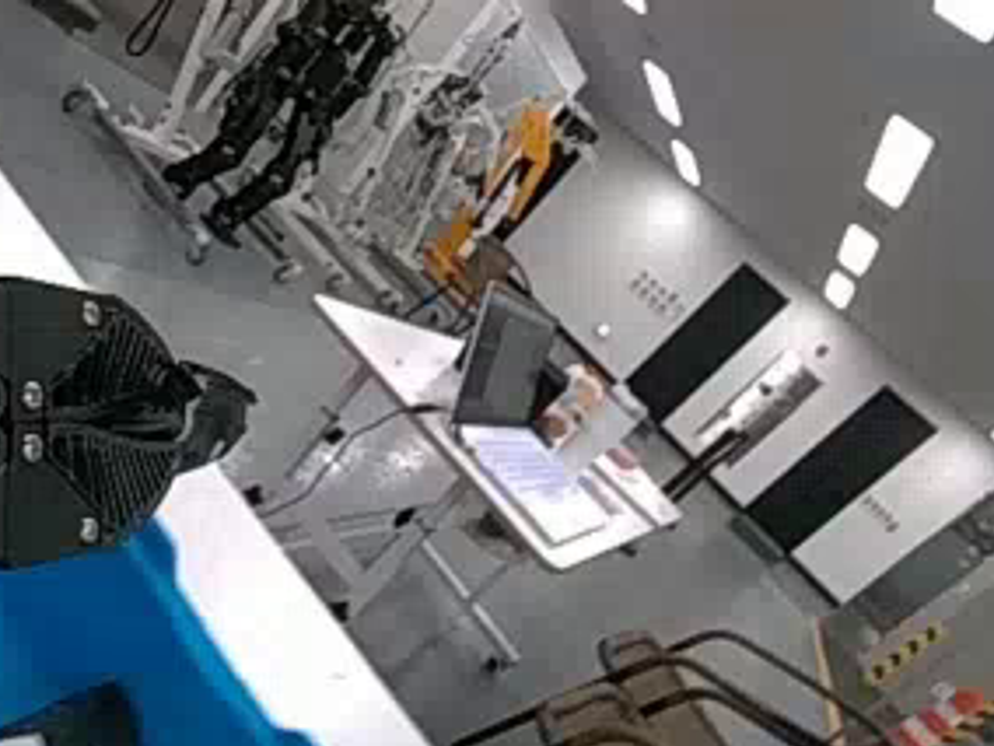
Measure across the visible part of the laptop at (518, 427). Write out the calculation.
True span ≈ 38.0 cm
Edge pixels: (483, 298), (550, 541)
Apparent span = √((550 - 483)² + (541 - 298)²) = 252 px
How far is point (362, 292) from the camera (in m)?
4.52
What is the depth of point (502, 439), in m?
1.33
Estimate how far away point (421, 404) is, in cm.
114.1
